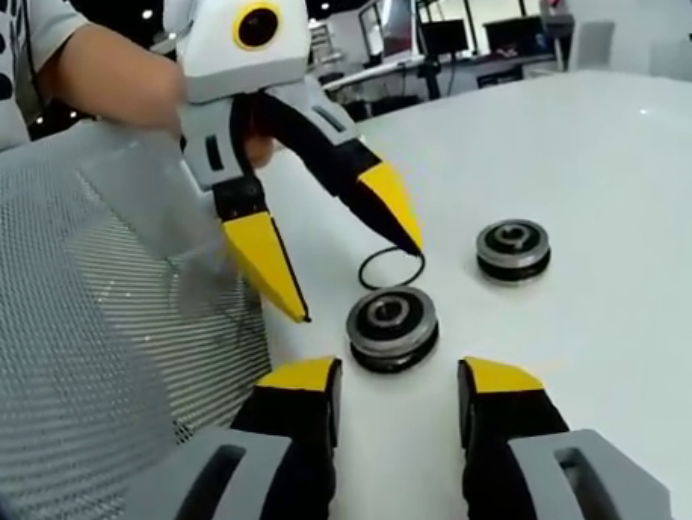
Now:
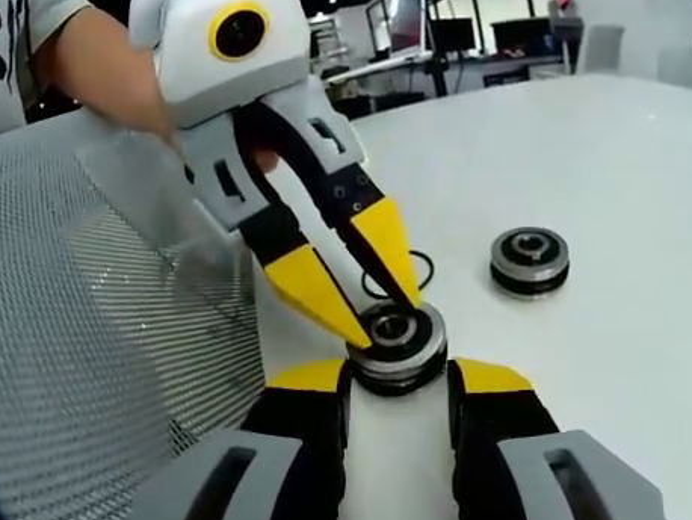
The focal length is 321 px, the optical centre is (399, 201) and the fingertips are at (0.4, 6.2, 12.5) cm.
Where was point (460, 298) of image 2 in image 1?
[449, 287]
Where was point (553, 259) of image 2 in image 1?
[534, 246]
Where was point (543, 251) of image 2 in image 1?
[524, 240]
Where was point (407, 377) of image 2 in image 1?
[401, 354]
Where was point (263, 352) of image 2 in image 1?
[272, 359]
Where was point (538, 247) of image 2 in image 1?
[519, 236]
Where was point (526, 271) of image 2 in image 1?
[509, 259]
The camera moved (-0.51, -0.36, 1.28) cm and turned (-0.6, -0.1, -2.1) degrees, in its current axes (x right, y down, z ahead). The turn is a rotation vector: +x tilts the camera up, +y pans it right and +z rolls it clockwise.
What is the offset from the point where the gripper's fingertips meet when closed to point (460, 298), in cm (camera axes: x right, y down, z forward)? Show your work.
Match in image 1: (449, 287)
Lens distortion: small
With the camera's turn undone = (449, 287) rotated by (0.6, 0.1, 2.1) degrees = (446, 285)
Parallax in x = 446 − 460 = -14 px
Pixels from centre = 446 − 399 = 47 px
Depth = (focal length × move right − pixels from centre × move ahead) / parallax = (321 × (-0.51) − 47 × 1.28) / (-14) = (-163.71 − 60.16) / (-14) = -223.87 / (-14) = 16.0 cm
Right of the camera ≈ 3.1 cm
Down from the camera ≈ 5.1 cm
Offset = (right, down, depth) − fingertips = (3.1, 5.1, 16.0) − (0.4, 6.2, 12.5) = (2.7, -1.1, 3.5) cm
Would the fingertips close on that exact spot? no
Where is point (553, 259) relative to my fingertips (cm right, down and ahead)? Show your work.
Match in image 1: (534, 246)
Lens distortion: too large to triangulate
Depth by eye ≈ 14.4 cm
Right of the camera ≈ 7.6 cm
Down from the camera ≈ 2.9 cm
Offset = (right, down, depth) − fingertips = (7.6, 2.9, 14.4) − (0.4, 6.2, 12.5) = (7.2, -3.3, 1.9) cm
Would the fingertips close on that exact spot? no
